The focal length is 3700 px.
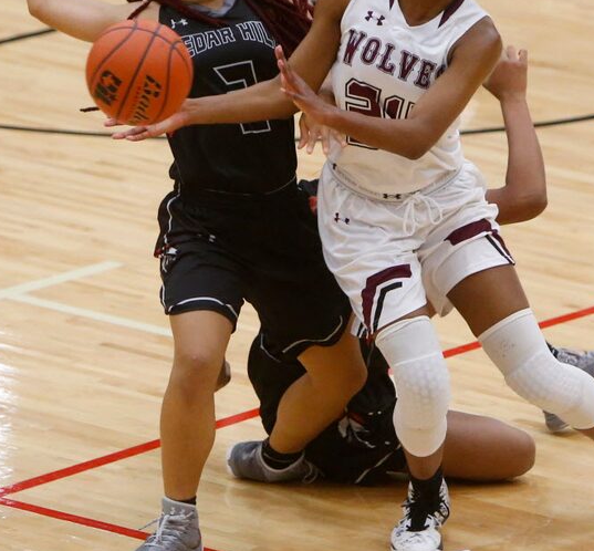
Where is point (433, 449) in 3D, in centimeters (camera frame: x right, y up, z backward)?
(33, -42, -896)

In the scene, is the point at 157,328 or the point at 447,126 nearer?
the point at 447,126

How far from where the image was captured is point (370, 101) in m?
8.85

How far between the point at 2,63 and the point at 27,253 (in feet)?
14.4

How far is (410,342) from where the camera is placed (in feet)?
28.5

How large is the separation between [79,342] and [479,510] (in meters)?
2.44

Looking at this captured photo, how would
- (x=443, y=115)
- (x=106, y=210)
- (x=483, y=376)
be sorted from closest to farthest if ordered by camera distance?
(x=443, y=115)
(x=483, y=376)
(x=106, y=210)

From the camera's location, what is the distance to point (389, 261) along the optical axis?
8.83 m

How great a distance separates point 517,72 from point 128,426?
1859 millimetres

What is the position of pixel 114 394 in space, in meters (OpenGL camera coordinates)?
(-0.54, -0.35, -11.02)

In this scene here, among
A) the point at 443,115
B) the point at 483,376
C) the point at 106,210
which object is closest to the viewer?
the point at 443,115

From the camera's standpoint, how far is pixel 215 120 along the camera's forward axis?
858 cm

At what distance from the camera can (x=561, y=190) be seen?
48.6ft

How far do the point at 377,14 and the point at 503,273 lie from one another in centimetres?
71

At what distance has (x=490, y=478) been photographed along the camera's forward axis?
9.97m

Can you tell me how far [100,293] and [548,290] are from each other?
1.56m

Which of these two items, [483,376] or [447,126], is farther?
[483,376]

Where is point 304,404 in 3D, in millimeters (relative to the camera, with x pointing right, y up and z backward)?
(20, -334, -9585)

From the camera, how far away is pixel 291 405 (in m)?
9.65

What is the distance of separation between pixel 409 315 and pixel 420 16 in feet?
2.38

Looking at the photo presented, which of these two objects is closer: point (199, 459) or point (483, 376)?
point (199, 459)

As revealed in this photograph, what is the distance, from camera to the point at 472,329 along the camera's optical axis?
9.04m

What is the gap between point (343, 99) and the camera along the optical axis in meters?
8.93
